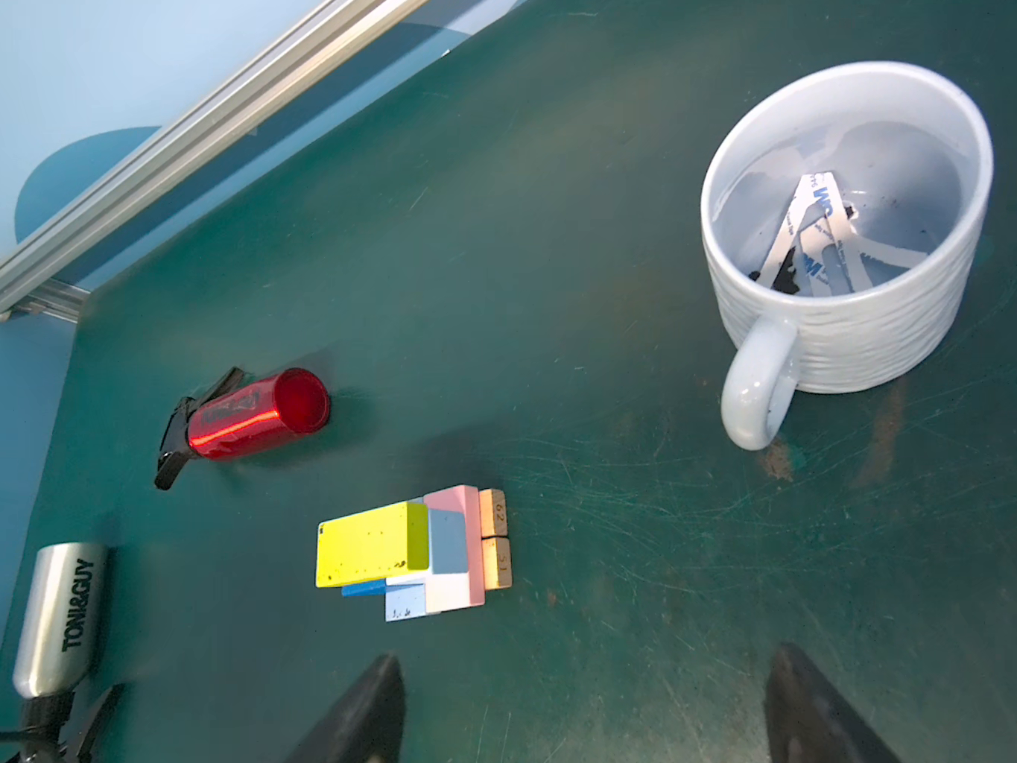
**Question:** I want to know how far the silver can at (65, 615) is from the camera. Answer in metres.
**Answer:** 0.425 metres.

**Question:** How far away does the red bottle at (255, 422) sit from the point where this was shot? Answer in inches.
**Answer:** 14.2 inches.

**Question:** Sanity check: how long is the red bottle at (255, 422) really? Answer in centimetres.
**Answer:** 11.7 centimetres.

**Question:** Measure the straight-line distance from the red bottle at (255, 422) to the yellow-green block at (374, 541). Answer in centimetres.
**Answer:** 18.4 centimetres.

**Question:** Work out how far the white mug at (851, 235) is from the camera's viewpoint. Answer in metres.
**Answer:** 0.239 metres.

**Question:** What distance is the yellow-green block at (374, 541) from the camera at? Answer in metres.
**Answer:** 0.240 metres.

